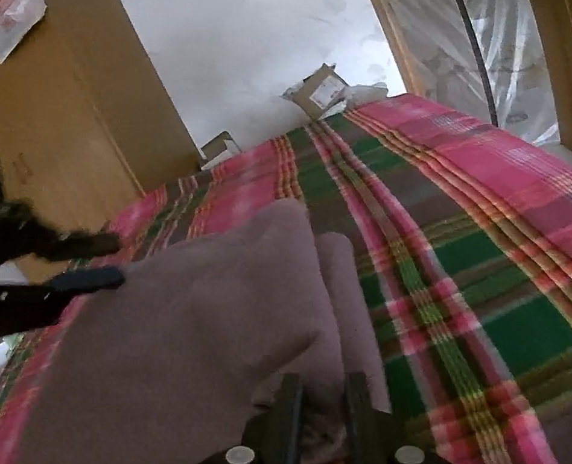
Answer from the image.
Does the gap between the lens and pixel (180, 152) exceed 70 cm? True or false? true
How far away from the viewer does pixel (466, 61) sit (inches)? 60.4 in
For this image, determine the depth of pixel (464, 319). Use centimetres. 16.1 cm
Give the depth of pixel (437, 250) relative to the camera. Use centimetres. 21.6 cm
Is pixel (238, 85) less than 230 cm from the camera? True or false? true
